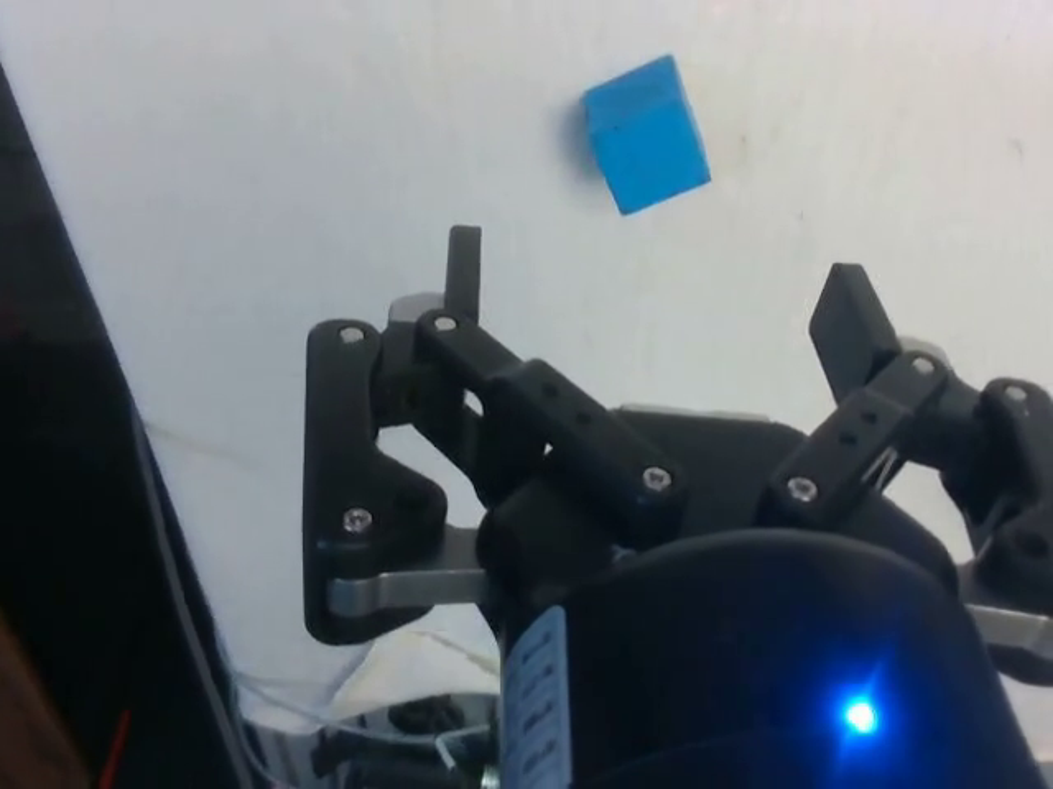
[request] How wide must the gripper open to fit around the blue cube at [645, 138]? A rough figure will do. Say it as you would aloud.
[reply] Five centimetres
